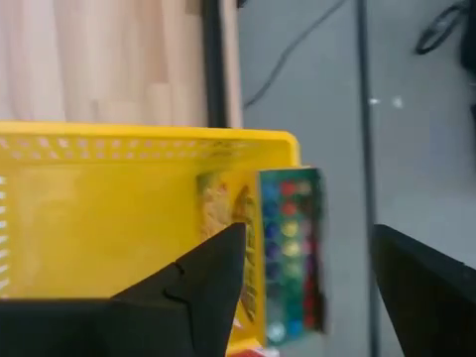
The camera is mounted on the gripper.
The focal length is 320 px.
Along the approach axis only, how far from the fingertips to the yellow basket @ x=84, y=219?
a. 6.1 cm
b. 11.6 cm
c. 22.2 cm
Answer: a.
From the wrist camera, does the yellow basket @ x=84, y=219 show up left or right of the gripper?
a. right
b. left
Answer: b.
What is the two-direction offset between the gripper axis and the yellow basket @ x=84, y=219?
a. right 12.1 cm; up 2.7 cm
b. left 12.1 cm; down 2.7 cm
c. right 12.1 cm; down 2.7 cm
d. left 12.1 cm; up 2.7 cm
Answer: b.
